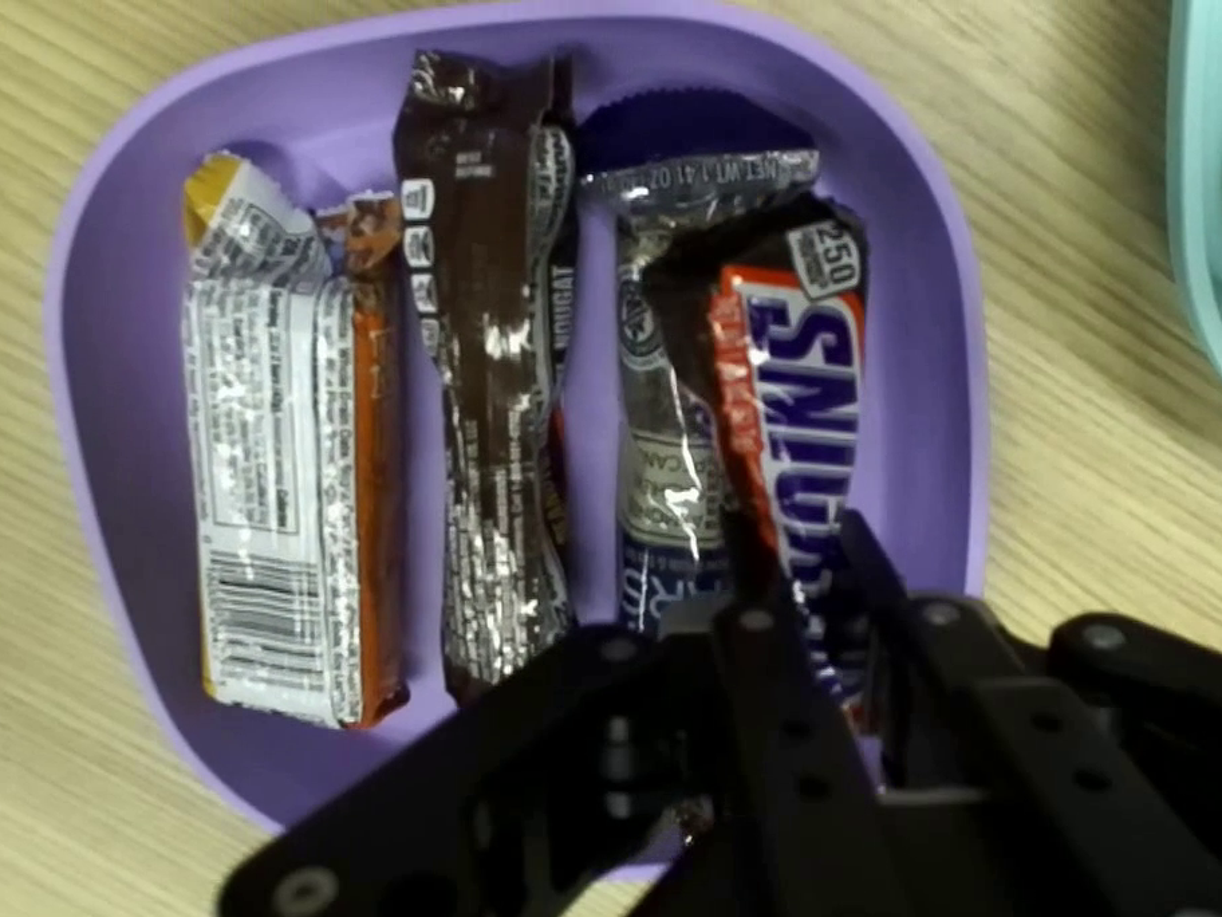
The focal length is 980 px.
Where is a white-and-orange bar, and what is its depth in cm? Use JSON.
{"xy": [264, 495], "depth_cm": 20.2}
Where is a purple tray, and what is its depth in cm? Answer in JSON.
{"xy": [103, 374], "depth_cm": 20.4}
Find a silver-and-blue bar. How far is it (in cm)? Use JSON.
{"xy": [675, 469], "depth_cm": 19.4}
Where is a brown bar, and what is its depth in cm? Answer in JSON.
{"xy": [495, 334], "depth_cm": 18.3}
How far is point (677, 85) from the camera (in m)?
0.19
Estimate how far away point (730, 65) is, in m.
0.18
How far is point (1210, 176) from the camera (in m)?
0.19
